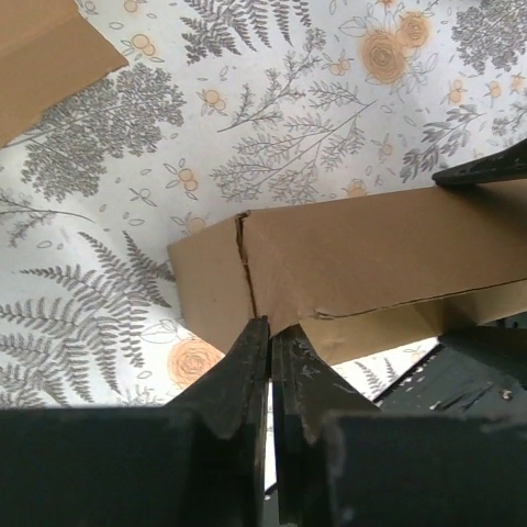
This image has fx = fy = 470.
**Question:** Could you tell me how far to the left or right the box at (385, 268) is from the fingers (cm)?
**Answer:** 3.3 cm right

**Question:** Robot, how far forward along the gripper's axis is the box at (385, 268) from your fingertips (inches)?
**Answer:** approximately 0.3 in

